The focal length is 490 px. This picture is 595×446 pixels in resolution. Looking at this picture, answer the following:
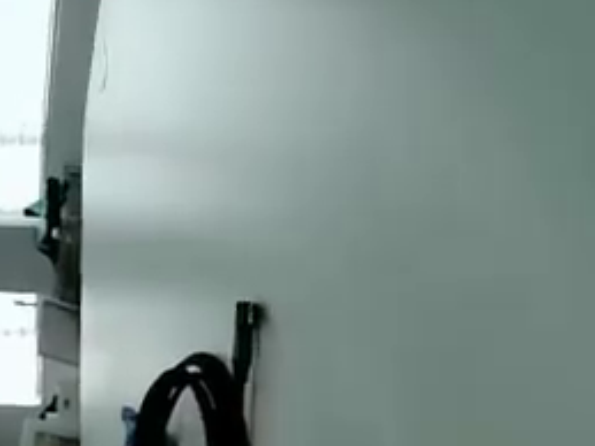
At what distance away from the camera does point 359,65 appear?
0.16 m

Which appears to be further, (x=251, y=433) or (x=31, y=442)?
(x=31, y=442)

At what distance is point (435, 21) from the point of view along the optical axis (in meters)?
0.13

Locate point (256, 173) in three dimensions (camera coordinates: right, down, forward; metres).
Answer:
(-0.019, -0.023, 0.231)

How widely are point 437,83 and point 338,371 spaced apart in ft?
0.30

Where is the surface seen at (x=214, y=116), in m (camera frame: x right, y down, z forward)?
(-0.047, -0.067, 0.297)

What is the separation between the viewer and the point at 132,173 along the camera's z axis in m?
0.59

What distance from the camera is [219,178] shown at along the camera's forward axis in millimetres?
278

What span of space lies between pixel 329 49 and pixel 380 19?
31mm

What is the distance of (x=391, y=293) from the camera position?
0.13 meters

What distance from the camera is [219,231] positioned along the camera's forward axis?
26.6 centimetres

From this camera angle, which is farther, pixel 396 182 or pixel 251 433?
pixel 251 433

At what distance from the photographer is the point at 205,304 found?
0.903 ft

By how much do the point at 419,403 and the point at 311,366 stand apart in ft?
0.18

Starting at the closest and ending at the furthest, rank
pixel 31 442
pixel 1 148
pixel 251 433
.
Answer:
1. pixel 251 433
2. pixel 31 442
3. pixel 1 148

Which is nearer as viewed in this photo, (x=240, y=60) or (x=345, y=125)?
(x=345, y=125)

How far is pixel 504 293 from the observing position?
0.10 metres

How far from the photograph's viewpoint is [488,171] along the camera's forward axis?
108mm

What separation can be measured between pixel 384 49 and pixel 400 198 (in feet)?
0.16

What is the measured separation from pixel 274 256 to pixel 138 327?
0.996 feet

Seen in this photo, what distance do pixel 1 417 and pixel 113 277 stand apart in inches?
183.58

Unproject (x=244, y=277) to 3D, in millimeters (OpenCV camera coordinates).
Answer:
(-25, 26, 228)

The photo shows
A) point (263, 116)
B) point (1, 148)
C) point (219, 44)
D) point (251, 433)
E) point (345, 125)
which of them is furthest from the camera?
point (1, 148)
